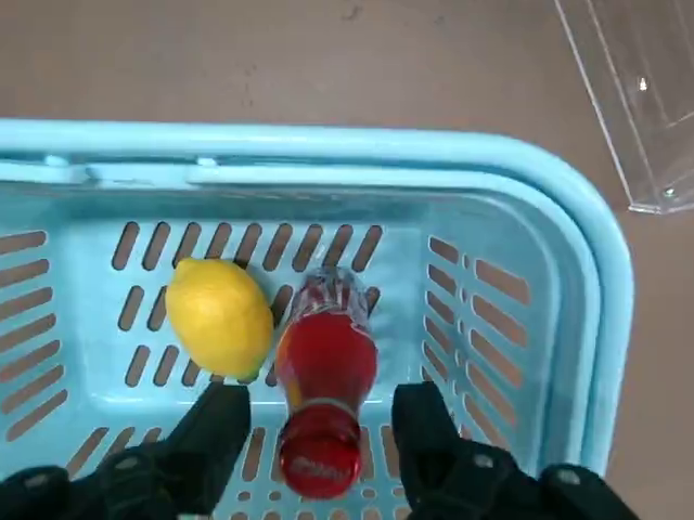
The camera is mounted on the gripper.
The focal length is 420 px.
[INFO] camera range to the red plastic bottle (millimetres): 187
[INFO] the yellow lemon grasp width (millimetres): 73
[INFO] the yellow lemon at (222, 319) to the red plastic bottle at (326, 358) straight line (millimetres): 99
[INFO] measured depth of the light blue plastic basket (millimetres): 195
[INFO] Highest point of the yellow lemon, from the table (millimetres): 59
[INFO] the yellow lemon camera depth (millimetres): 259
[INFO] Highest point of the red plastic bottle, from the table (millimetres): 188
